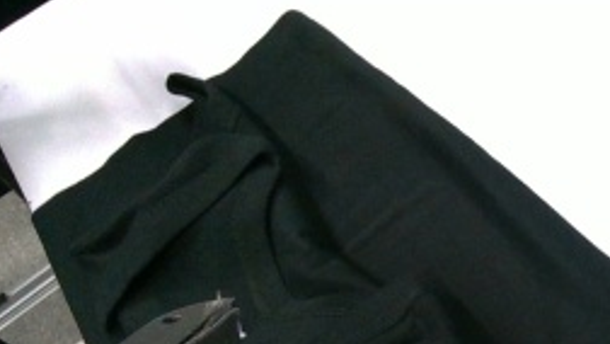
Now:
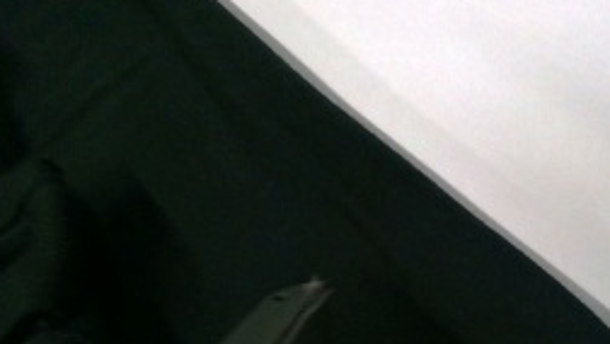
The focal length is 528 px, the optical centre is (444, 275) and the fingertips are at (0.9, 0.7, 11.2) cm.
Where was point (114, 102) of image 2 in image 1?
[413, 222]
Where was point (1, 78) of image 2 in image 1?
[310, 191]
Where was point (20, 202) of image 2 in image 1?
[409, 305]
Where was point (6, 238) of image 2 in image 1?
[399, 331]
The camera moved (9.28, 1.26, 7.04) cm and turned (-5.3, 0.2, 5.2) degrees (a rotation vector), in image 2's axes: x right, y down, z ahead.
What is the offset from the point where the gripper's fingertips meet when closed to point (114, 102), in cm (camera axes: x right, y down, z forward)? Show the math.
Match in image 1: (413, 222)
Lens distortion: small
Without the rotation = (413, 222) rotated by (5.3, -0.2, -5.2) degrees = (404, 175)
Disparity in x = 404 - 114 = 290 px
Pixels from centre = 404 - 444 = -40 px
Depth = (focal length * move right - pixels from centre * move ahead) / disparity = (528 * 9.28 - (-40) * 7.04) / 290 = (4899.84 - (-281.6)) / 290 = 5181.44 / 290 = 17.9 cm
Right of the camera = (x - centre x) * depth / focal length = (114 - 444) * 17.9 / 528 = -11.2 cm
Down from the camera = (y - centre y) * depth / focal length = (102 - 275) * 17.9 / 528 = -5.9 cm
Offset = (right, down, depth) - fingertips = (-11.2, -5.9, 17.9) - (0.9, 0.7, 11.2) = (-12.1, -6.6, 6.7) cm
Between the fingers? no
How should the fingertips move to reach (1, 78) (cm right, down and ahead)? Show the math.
Match in image 1: (310, 191)
Lens distortion: small
Without the rotation = (310, 191) rotated by (5.3, -0.2, -5.2) degrees = (296, 153)
Disparity in x = 296 - 1 = 295 px
Pixels from centre = 296 - 444 = -148 px
Depth = (focal length * move right - pixels from centre * move ahead) / disparity = (528 * 9.28 - (-148) * 7.04) / 295 = (4899.84 - (-1041.92)) / 295 = 5941.76 / 295 = 20.1 cm
Right of the camera ~ -17.1 cm
Down from the camera ~ -7.6 cm
Offset = (right, down, depth) - fingertips = (-17.1, -7.6, 20.1) - (0.9, 0.7, 11.2) = (-18.0, -8.3, 8.9) cm
Between the fingers? no
